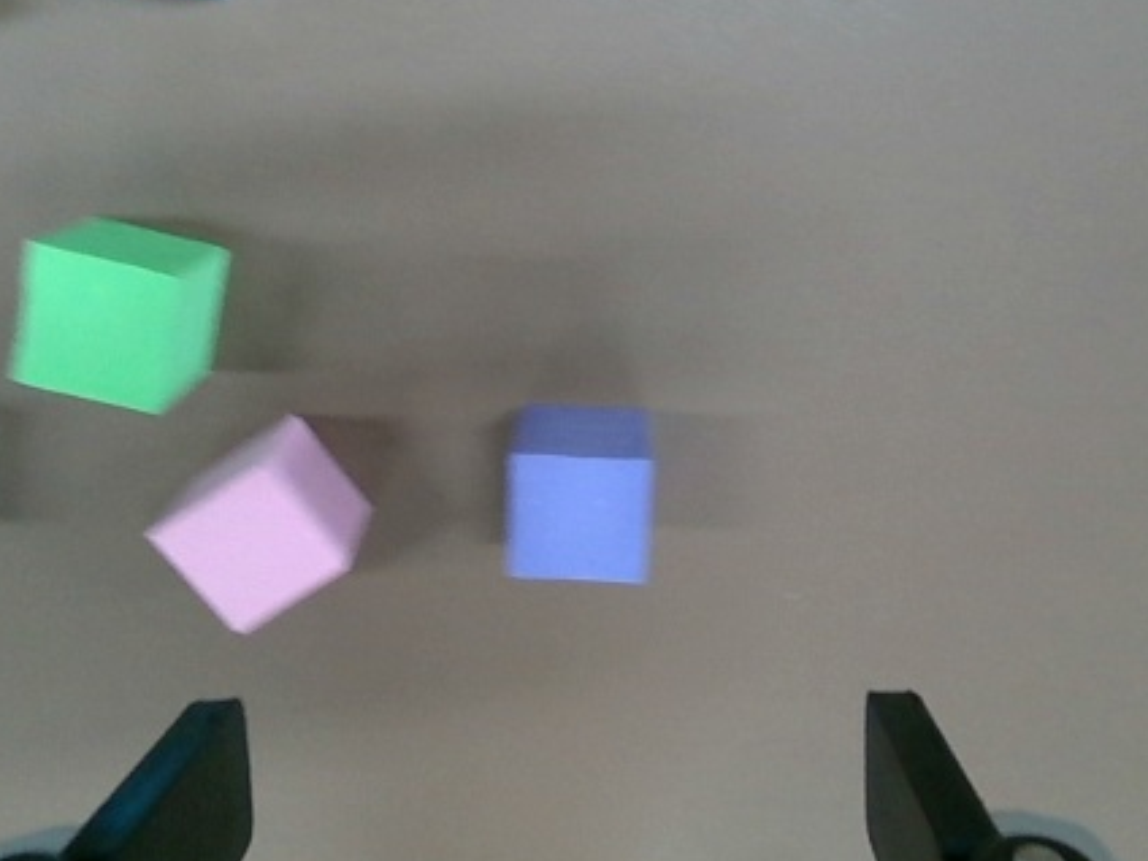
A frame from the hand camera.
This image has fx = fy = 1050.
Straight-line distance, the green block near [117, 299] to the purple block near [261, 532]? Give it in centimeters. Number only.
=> 11.4
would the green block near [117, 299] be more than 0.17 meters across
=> No.
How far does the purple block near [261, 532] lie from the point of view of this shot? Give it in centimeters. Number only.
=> 45.1
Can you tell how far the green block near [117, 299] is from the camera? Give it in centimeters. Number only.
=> 42.3
